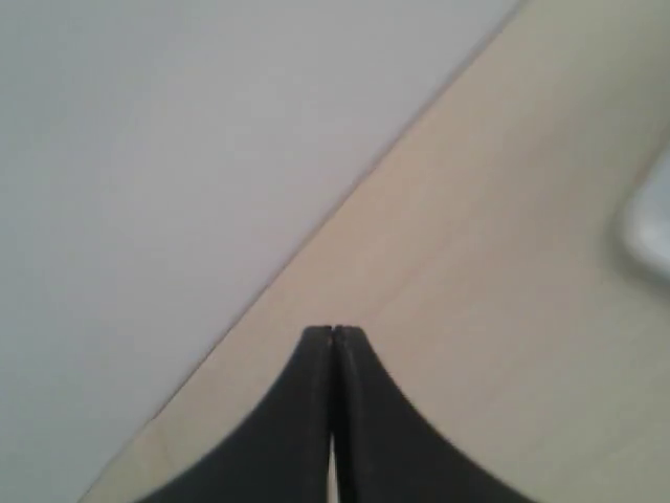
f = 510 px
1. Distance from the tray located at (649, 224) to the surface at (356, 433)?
340 mm
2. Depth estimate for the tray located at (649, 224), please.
345 mm
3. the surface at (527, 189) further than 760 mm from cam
No
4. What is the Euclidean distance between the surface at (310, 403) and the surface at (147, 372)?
520 mm
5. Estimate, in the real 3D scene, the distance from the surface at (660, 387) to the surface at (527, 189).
159 mm
